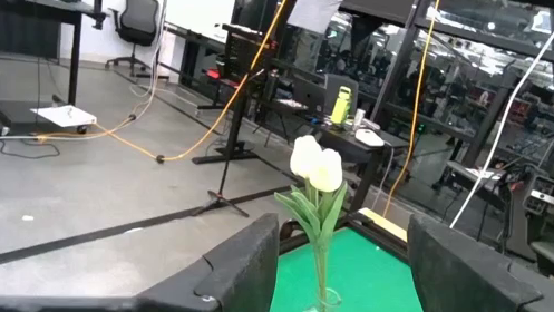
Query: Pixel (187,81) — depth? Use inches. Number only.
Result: 208.3
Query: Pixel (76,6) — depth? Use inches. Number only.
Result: 107.5
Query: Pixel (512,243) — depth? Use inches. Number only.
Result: 29.5
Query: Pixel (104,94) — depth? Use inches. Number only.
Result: 170.8
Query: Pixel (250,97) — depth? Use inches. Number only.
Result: 108.0
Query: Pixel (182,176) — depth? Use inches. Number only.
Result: 116.9
